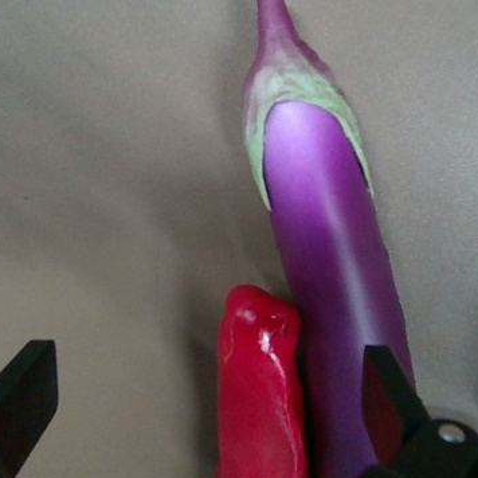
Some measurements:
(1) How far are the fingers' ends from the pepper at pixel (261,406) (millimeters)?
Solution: 20 millimeters
